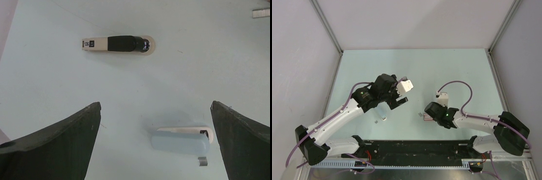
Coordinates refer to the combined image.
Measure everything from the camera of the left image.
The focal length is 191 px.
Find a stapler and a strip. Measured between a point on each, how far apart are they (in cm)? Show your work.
Stapler: at (182, 139), depth ≈ 29.1 cm
Strip: at (262, 13), depth ≈ 28.8 cm
Difference in the image plane ≈ 22.9 cm
Depth difference = 29.1 − 28.8 = 0.3 cm
Distance = √(difference in the image plane² + depth difference²) = √(22.9² + 0.3²) = 22.9 cm
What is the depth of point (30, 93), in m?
0.480
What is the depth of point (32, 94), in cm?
47.7
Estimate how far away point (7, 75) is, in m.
0.511
